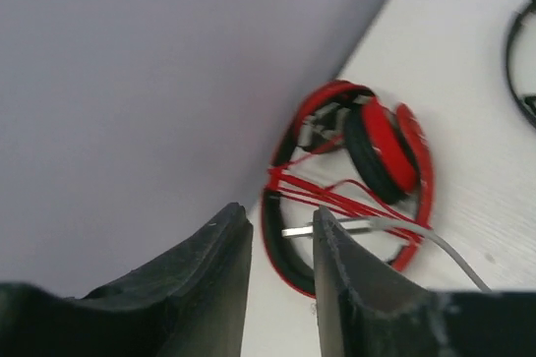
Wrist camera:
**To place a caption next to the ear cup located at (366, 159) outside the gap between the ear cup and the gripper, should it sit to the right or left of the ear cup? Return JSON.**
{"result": "right"}

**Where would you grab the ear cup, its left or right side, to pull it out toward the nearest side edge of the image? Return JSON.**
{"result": "right"}

